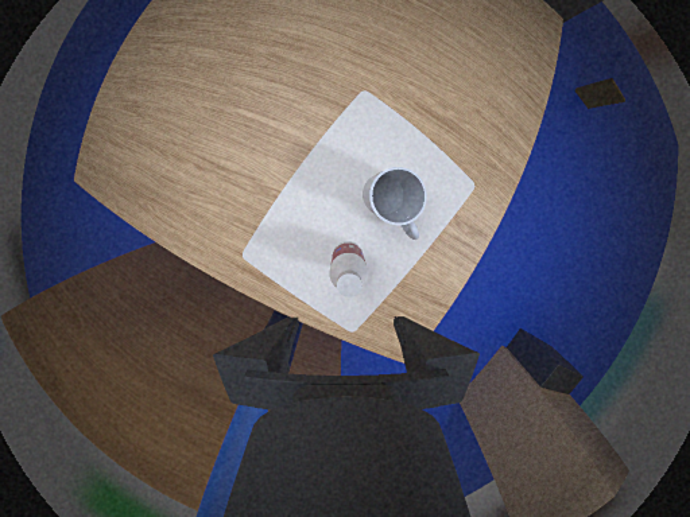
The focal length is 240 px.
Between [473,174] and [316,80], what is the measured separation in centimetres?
31.9

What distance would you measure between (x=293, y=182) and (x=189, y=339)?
2.027ft

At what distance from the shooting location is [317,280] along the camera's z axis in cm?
42.1

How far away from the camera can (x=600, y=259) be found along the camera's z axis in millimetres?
1246

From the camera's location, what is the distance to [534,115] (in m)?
0.325

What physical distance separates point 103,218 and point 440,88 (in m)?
2.168

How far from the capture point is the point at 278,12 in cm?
27.3

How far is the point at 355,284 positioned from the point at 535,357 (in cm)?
163.0

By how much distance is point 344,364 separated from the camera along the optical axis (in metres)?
1.430

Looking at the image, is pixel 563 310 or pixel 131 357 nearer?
pixel 131 357

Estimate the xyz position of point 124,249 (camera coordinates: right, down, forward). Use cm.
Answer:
(-158.7, -6.3, 121.1)

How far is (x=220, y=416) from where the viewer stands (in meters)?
0.461

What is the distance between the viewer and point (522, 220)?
1172mm

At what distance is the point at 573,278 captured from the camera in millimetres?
1287

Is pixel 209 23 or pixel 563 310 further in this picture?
pixel 563 310

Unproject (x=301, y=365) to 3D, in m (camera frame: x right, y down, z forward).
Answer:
(-0.160, 0.390, 0.805)

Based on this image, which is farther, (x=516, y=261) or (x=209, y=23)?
(x=516, y=261)
